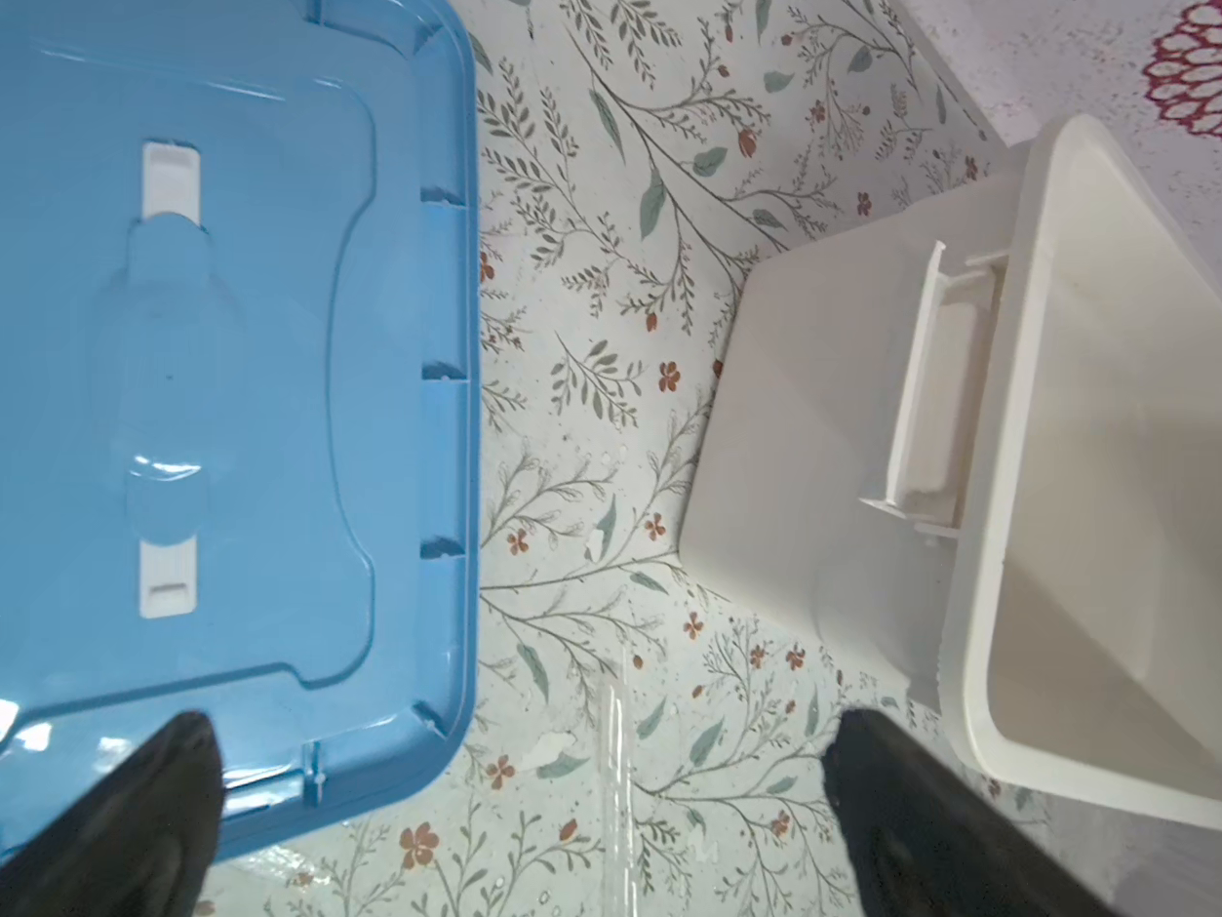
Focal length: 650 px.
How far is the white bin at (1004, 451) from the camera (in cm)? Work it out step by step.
Real span ≈ 22.8 cm
Edges: (957, 751), (1105, 130)
Apparent span = √((1105 - 957)² + (751 - 130)²) = 638 px
Distance from the camera = focal length · real span / apparent span = 650 · 22.8 / 638 = 23.2 cm
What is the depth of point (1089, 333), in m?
0.375
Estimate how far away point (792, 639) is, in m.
0.421
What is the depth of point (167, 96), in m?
0.248
